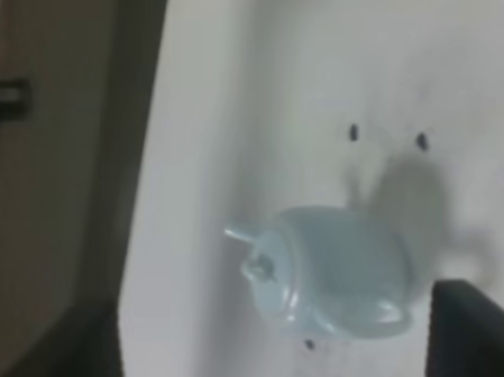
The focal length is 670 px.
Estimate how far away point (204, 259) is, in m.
0.659
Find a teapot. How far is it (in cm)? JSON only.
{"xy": [333, 274], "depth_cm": 34.4}
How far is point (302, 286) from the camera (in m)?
0.341
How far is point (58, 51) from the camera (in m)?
1.406
